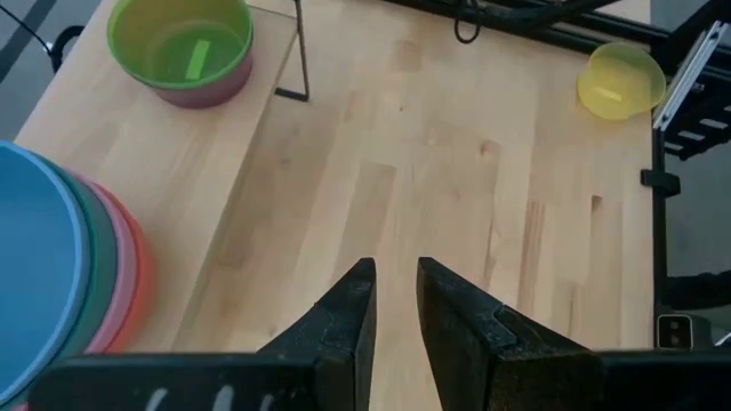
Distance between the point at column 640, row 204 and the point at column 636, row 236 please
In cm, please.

I get 5.0 cm.

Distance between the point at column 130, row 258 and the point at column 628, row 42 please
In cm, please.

I get 75.6 cm.

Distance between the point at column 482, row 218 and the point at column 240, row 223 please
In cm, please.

I get 31.8 cm.

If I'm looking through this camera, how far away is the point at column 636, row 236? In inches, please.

Maybe 20.1 in.

